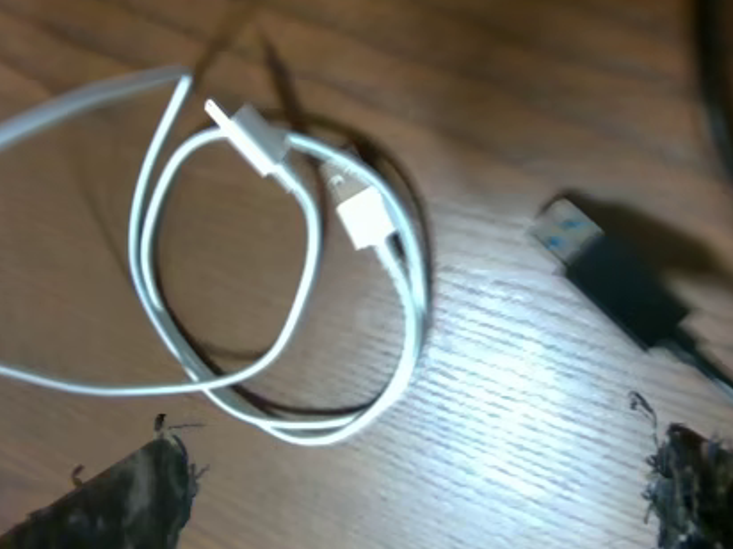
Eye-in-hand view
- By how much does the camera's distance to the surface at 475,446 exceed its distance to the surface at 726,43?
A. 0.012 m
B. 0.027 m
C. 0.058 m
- C.
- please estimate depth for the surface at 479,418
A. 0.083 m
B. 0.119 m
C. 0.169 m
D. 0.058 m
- C.
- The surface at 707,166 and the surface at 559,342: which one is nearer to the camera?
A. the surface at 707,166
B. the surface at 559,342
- A.
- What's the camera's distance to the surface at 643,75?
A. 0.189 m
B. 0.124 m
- B.
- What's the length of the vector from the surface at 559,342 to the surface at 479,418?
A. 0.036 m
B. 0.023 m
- A.
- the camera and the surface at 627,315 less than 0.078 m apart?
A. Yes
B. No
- B.
